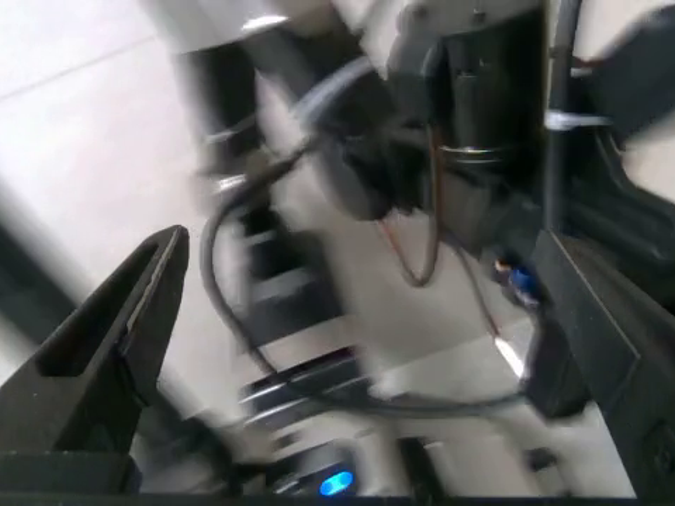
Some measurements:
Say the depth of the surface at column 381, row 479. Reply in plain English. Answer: The camera sees the surface at column 381, row 479 at a depth of 40.7 centimeters.
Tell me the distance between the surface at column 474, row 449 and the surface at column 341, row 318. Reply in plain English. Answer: From the surface at column 474, row 449 to the surface at column 341, row 318 it is 29.8 centimeters.
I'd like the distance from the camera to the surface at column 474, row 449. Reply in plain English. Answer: The estimated depth of the surface at column 474, row 449 from the camera is 65.8 centimeters.
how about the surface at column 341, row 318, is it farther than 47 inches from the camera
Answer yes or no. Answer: no
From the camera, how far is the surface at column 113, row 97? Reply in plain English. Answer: The surface at column 113, row 97 lies at roughly 63.3 centimeters from the camera.
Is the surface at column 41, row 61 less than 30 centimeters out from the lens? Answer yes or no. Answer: no
